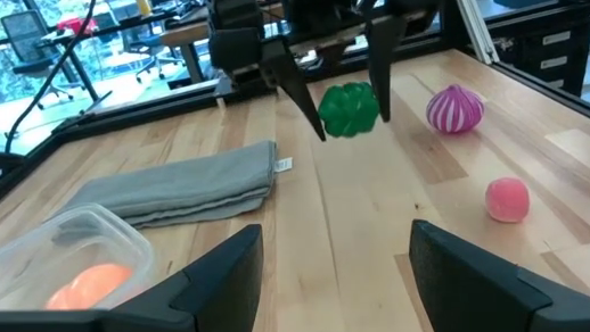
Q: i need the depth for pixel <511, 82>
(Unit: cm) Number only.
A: 47.6
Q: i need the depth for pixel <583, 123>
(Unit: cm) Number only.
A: 36.0
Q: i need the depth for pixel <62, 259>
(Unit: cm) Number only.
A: 25.3
